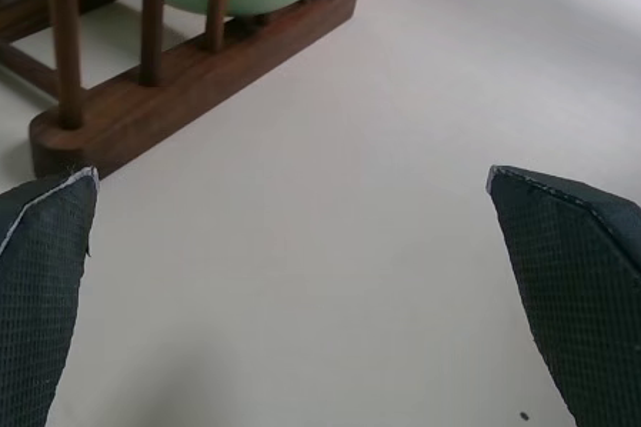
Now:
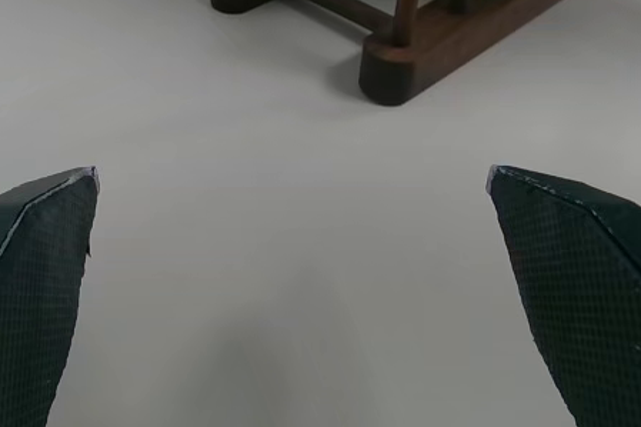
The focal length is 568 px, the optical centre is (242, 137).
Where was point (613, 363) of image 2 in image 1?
on the gripper
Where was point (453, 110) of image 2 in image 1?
[138, 196]
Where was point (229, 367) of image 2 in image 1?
out of view
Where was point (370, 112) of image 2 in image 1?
hidden
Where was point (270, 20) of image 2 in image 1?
out of view
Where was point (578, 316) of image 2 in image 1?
on the gripper
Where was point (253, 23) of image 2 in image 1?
out of view
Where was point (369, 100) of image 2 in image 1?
hidden
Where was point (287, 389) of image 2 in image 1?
out of view
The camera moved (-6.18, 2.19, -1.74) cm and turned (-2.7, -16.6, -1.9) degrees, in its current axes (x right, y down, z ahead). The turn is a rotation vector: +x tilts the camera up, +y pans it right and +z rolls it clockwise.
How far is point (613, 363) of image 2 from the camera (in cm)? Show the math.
Same point in image 1: it moves with the camera, so can't triangulate
Estimated depth ≈ 7.0 cm
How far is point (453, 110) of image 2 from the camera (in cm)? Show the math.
Same point in image 1: (138, 196)
Lens distortion: small
Corrected for the turn = (138, 196) rotated by (2.7, 16.6, 1.9) degrees = (303, 168)
Disparity in x = 303 - 453 = -150 px
Pixels from centre = 303 - 242 = 61 px
Depth = (focal length * move right - pixels from centre * move ahead) / disparity = (568 * (-6.18) - 61 * (-1.74)) / (-150) = (-3510.24 - (-106.14)) / (-150) = -3404.1 / (-150) = 22.7 cm
